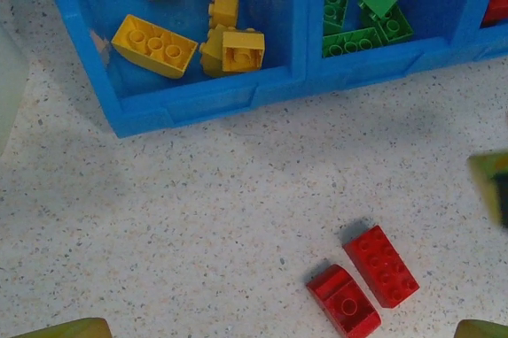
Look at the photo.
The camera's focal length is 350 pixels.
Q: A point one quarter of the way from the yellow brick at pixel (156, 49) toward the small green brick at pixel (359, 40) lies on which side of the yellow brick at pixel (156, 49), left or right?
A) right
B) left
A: A
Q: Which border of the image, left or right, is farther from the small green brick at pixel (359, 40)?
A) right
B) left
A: B
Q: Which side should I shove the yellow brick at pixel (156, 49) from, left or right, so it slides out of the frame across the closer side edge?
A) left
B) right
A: B
